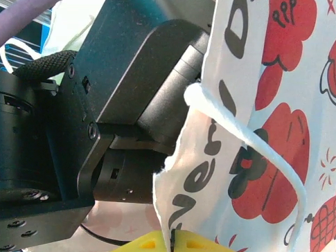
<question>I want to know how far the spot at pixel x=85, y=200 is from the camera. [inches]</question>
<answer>4.6 inches</answer>
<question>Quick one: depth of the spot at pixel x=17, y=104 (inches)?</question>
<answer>4.7 inches</answer>
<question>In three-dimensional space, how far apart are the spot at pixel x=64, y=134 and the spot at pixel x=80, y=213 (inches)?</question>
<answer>1.4 inches</answer>
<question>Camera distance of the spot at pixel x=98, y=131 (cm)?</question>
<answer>10.4 centimeters</answer>
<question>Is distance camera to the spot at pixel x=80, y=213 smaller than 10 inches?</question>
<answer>Yes</answer>
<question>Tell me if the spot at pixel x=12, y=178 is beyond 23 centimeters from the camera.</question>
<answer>No</answer>
